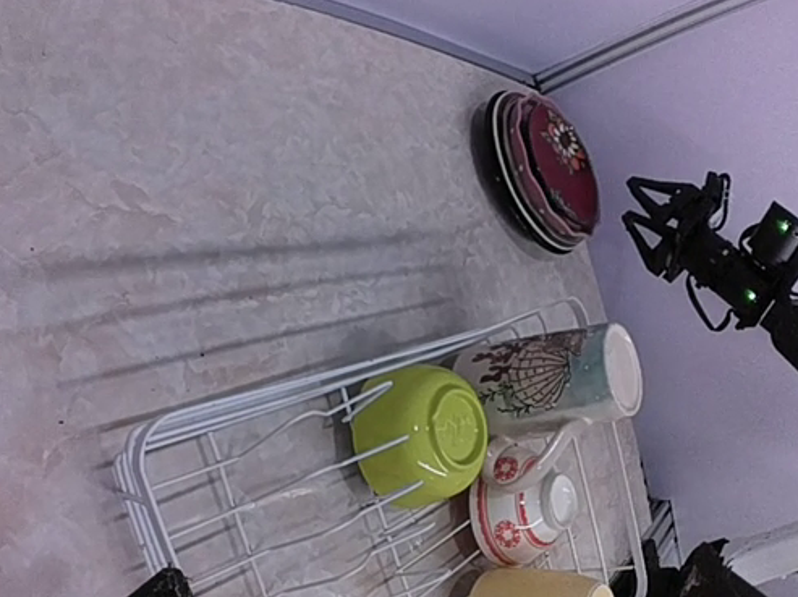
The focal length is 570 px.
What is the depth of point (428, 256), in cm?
53.6
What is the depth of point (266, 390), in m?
0.299
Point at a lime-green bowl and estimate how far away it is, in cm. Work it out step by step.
Position in the image: (431, 406)
Edges: (400, 369), (440, 500)
Span in the image = sqrt((440 - 400)^2 + (500 - 369)^2) = 137 px
True span: about 9.7 cm
Distance = focal length * true span / span in the image = 570 * 9.7 / 137 = 40.4 cm
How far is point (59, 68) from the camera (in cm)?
29.5
